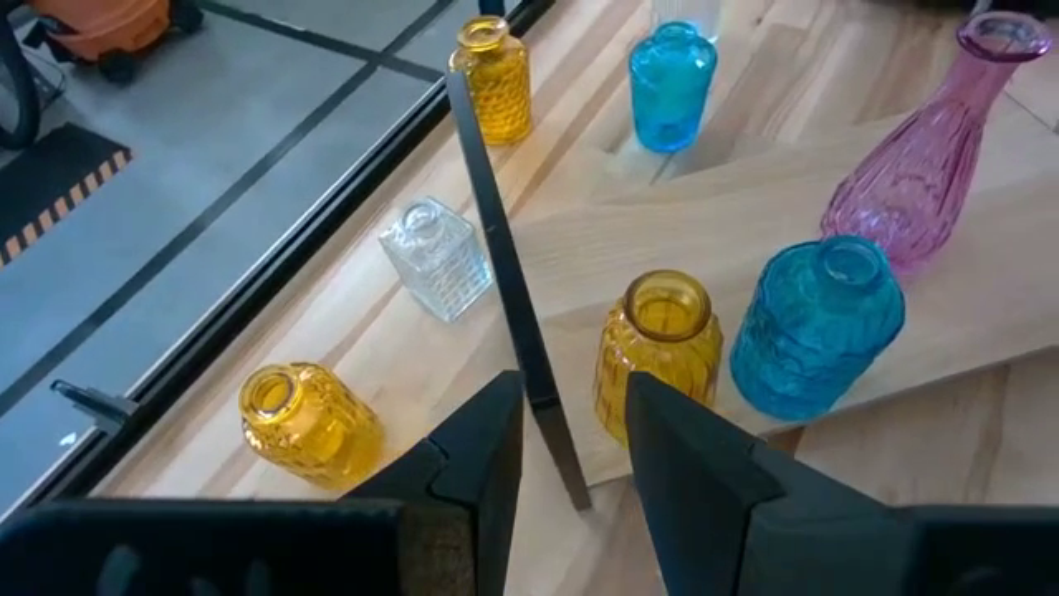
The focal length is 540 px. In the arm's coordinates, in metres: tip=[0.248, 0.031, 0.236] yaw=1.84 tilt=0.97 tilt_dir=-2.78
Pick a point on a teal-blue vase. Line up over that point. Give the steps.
Teal-blue vase: pixel (824, 313)
Where the gripper would land: (606, 578)
Error right in the picture: about 0.102 m
Error up in the picture: about 0.082 m
Picture right, in the arm's axes = (cos(yaw), sin(yaw)) = (cos(1.84), sin(1.84)) = (-0.266, 0.964)
Picture up, in the arm's axes = (-sin(yaw), cos(yaw)) = (-0.964, -0.266)
Move = error right * picture right + error up * picture up = 0.102 * (-0.266, 0.964) + 0.082 * (-0.964, -0.266) = (-0.106, 0.077) m
Goal = tip + move = (0.248, 0.031) + (-0.106, 0.077) = (0.142, 0.108) m
Length of the move = sqrt((-0.106)^2 + 0.077^2) = 0.131 m
Already lined up (within 0.02 m)? 0.131 >= 0.02, so no
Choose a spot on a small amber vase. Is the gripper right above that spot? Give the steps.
Small amber vase: pixel (664, 340)
Where the gripper would land: (606, 578)
Error right in the picture: about 0.030 m
Error up in the picture: about 0.065 m
Picture right, in the arm's axes = (cos(yaw), sin(yaw)) = (cos(1.84), sin(1.84)) = (-0.266, 0.964)
Picture up, in the arm's axes = (-sin(yaw), cos(yaw)) = (-0.964, -0.266)
Move = error right * picture right + error up * picture up = 0.030 * (-0.266, 0.964) + 0.065 * (-0.964, -0.266) = (-0.071, 0.012) m
Goal = tip + move = (0.248, 0.031) + (-0.071, 0.012) = (0.177, 0.043) m
Length of the move = sqrt((-0.071)^2 + 0.012^2) = 0.072 m
Lined up (within 0.02 m)? 0.072 >= 0.02, so no
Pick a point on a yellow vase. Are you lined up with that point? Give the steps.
Yellow vase: pixel (490, 58)
Where the gripper would land: (606, 578)
Error right in the picture: about -0.067 m
Error up in the picture: about 0.376 m
Picture right, in the arm's axes = (cos(yaw), sin(yaw)) = (cos(1.84), sin(1.84)) = (-0.266, 0.964)
Picture up, in the arm's axes = (-sin(yaw), cos(yaw)) = (-0.964, -0.266)
Move = error right * picture right + error up * picture up = -0.067 * (-0.266, 0.964) + 0.376 * (-0.964, -0.266) = (-0.345, -0.165) m
Goal = tip + move = (0.248, 0.031) + (-0.345, -0.165) = (-0.097, -0.134) m
Length of the move = sqrt((-0.345)^2 + (-0.165)^2) = 0.382 m
Lined up (within 0.02 m)? 0.382 >= 0.02, so no
